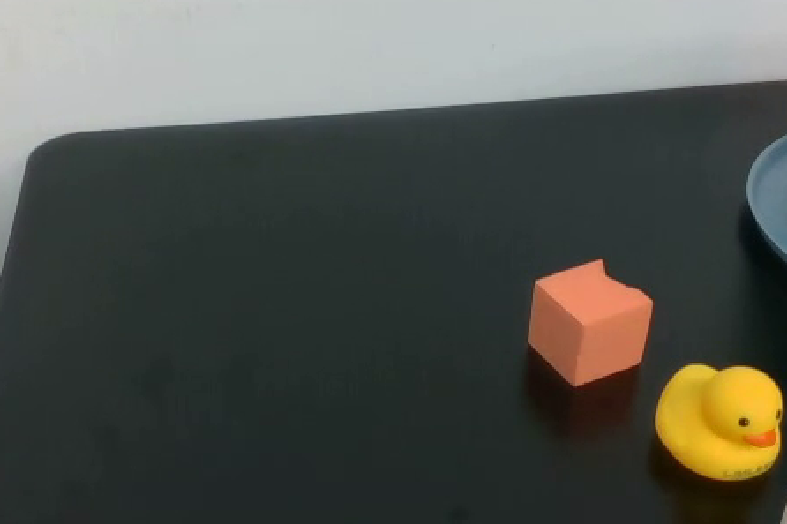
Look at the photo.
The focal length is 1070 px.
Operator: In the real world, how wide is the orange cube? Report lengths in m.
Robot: 0.058 meters, roughly.
